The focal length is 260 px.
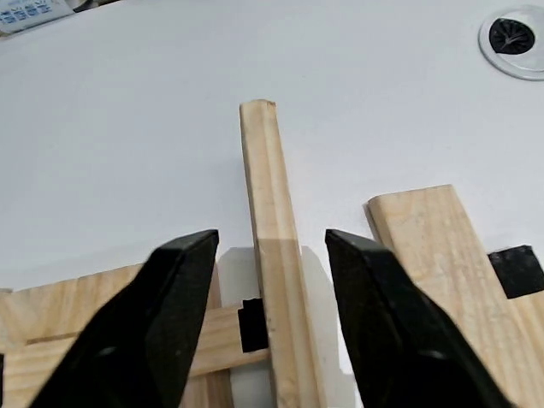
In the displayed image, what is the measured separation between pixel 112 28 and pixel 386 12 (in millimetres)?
231

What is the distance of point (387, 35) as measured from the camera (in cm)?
18.9

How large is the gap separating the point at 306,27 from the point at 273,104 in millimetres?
112

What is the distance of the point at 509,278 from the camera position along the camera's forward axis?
0.388 feet

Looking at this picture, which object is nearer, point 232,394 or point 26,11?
point 232,394

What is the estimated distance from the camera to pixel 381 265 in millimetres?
66

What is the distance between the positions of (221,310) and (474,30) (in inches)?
9.37

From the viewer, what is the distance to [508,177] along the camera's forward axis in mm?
145

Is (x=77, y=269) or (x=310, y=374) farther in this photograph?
(x=77, y=269)

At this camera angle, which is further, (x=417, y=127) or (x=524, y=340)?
(x=417, y=127)

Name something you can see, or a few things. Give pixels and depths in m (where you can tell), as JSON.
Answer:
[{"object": "wooden leg", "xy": [269, 257], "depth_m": 0.102}, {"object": "round cable grommet", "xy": [515, 33]}]

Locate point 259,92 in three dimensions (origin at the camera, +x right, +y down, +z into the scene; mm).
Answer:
(-9, -79, 191)

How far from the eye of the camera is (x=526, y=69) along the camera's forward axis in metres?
0.164

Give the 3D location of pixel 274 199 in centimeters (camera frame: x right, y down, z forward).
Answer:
(0.1, -0.2, 11.1)

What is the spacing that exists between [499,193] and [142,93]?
0.818ft

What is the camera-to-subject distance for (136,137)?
19.7cm

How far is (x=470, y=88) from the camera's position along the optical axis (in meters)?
0.166

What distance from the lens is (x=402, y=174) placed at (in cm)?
15.5
